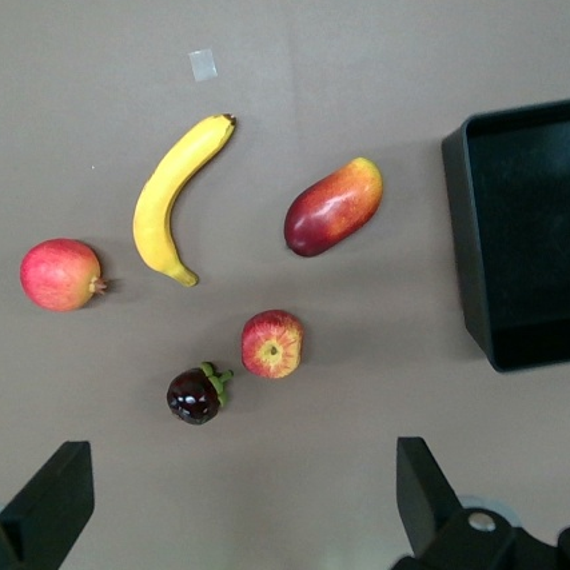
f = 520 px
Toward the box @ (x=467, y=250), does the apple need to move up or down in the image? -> up
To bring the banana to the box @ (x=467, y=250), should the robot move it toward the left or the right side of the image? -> right
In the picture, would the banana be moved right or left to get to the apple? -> right
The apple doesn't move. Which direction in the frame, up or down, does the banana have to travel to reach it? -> down
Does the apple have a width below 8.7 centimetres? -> yep
